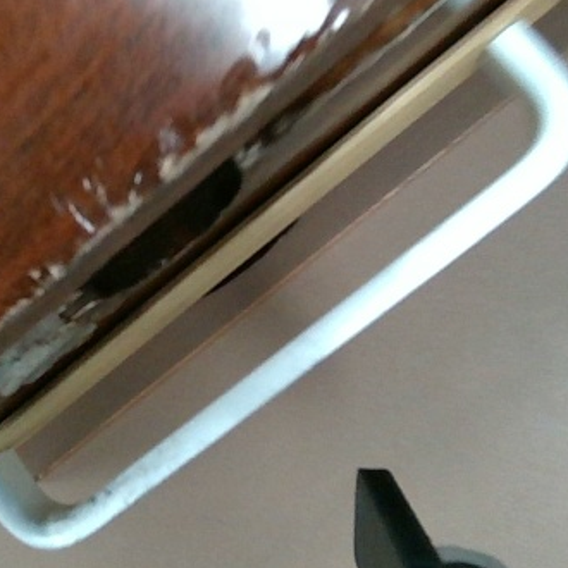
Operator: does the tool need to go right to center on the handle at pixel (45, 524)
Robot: No
